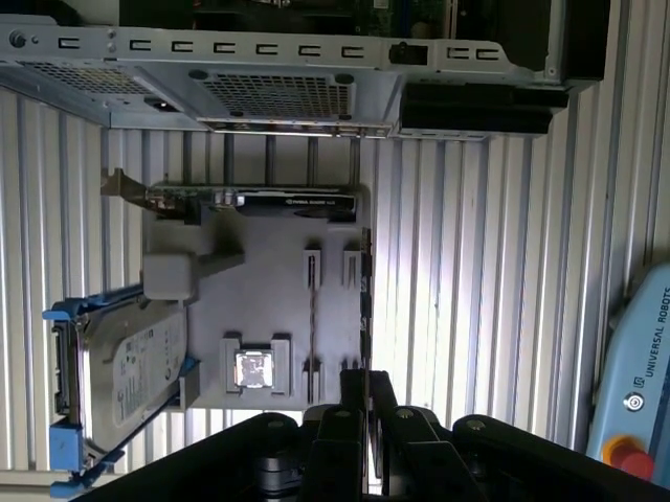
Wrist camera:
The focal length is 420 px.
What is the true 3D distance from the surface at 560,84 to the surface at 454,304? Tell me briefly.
Best guess: 8.8 in.
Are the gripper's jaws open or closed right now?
The gripper looks closed or very nearly closed.
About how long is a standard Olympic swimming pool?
50 meters
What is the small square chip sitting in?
A gray holder
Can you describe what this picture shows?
A robot gripper hangs over a ridged metal surface with a gray fixture holding computer parts, including a hard drive in a blue bracket, with an open computer case at the top and a Universal Robots control device with a red button at the right.
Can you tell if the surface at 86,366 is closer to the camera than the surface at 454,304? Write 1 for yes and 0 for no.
1
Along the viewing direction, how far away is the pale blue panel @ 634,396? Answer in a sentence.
It's roughly 14.1 in from the lens.
